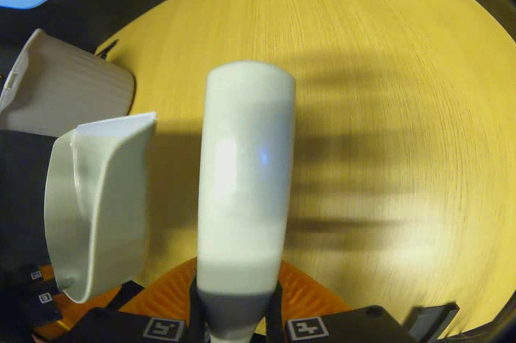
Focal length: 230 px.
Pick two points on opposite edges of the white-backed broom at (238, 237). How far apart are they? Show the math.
Actual size ≈ 3.8 cm
Edge pixels: (197, 235), (284, 240)
Apparent size = √((284 − 197)² + (240 − 235)²) = 87 px
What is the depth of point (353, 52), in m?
0.22
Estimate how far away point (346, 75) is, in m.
0.22
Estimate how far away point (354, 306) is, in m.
0.18
